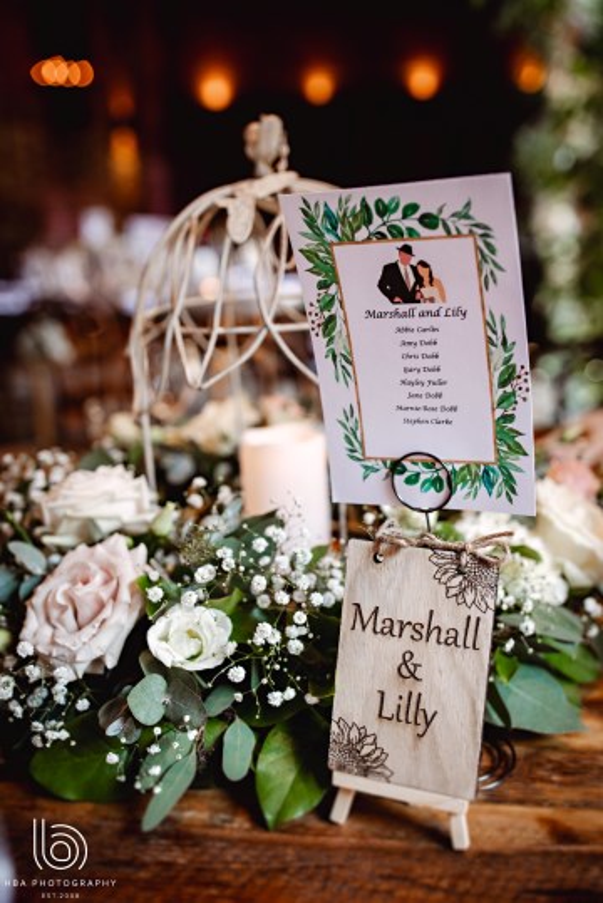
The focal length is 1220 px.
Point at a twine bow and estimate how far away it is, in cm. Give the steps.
Position in the image: (438, 543)
Edges: (376, 538), (508, 548)
Size in pixels = sqrt((508 - 376)^2 + (548 - 538)^2) = 132 px
True size ≈ 7.9 cm
Distance = focal length * true size / size in pixels = 1220 * 7.9 / 132 = 73.0 cm
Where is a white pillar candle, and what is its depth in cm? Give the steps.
Position in the image: (287, 474)
Edges: (258, 428), (327, 541)
Size in pixels = sqrt((327 - 258)^2 + (541 - 428)^2) = 132 px
True size ≈ 10.6 cm
Distance = focal length * true size / size in pixels = 1220 * 10.6 / 132 = 98.0 cm
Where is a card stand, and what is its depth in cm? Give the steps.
Position in the image: (399, 791)
Edges: (402, 801), (419, 453)
Size in pixels = sqrt((419 - 402)^2 + (801 - 453)^2) = 348 px
True size ≈ 20.6 cm
Distance = focal length * true size / size in pixels = 1220 * 20.6 / 348 = 72.2 cm
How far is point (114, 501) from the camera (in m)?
0.89
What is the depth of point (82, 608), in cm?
77.1
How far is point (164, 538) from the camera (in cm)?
88.4
